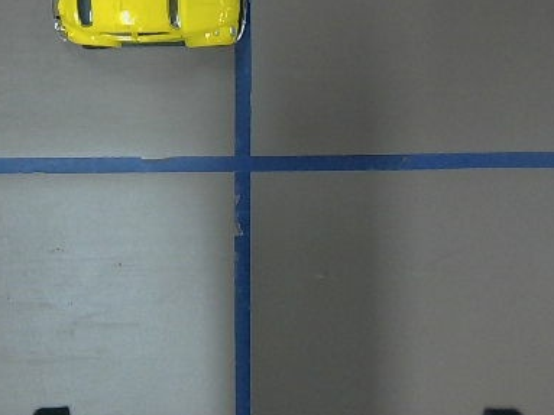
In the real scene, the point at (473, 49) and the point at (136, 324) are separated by 27.5 centimetres, point to point.
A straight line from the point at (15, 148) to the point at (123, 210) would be 7.8 centimetres long.
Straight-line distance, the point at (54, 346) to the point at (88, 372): 2.9 centimetres.
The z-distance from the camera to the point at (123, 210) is 42.1 centimetres.
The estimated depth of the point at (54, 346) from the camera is 43.4 centimetres.
